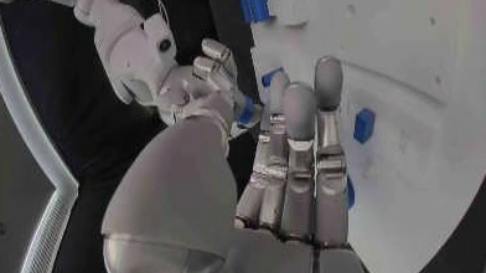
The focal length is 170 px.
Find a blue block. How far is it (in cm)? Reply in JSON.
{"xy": [366, 119], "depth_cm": 11.5}
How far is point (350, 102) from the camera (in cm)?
14.6
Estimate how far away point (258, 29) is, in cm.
30.6
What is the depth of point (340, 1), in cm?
11.3
